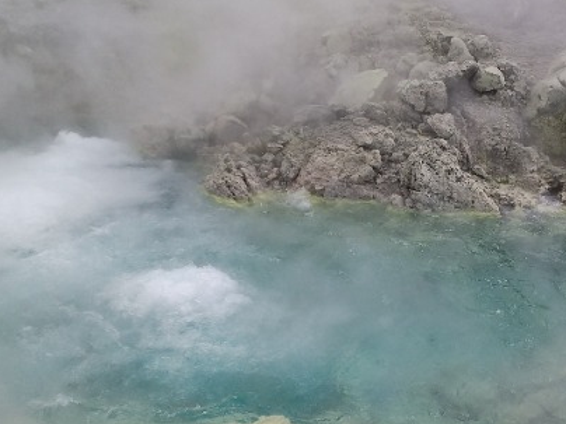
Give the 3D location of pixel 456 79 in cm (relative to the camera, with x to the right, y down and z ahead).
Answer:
(248, -191, 1036)

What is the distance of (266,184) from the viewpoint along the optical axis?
9.85 meters

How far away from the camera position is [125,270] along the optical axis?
784 cm

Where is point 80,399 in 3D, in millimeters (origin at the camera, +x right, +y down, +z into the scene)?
(-1649, 1547, 6214)

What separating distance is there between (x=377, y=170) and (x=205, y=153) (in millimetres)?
2497

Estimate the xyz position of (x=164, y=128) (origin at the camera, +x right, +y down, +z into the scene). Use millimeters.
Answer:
(-1650, -1184, 10691)

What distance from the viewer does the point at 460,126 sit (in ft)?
33.2

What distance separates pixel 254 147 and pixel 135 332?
157 inches

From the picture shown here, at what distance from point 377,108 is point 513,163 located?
2.06m

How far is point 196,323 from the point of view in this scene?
7.10 metres

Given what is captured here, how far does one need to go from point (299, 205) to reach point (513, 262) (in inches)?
110

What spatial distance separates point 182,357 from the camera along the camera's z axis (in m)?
6.67

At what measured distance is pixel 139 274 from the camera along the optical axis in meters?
7.77

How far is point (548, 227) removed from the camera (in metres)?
9.06

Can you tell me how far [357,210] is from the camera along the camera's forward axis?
9.35 metres

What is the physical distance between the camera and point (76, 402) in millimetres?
6181

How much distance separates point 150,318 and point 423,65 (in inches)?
222

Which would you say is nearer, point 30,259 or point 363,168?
point 30,259

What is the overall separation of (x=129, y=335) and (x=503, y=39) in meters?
7.85
